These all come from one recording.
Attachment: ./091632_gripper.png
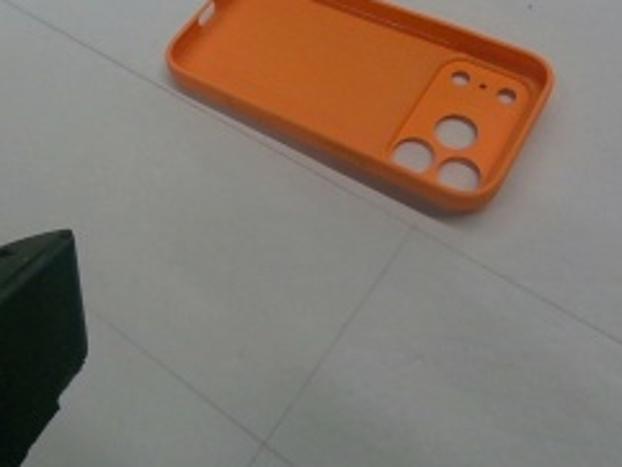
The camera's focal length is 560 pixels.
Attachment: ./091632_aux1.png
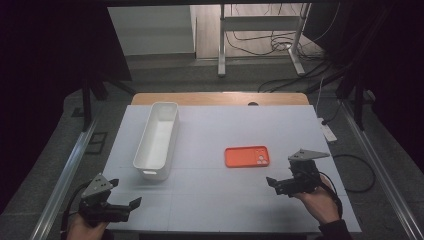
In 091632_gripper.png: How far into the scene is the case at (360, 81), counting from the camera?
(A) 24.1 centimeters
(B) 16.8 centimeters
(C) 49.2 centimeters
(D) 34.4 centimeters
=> (A)
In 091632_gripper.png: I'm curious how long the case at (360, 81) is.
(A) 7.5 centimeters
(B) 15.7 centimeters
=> (B)
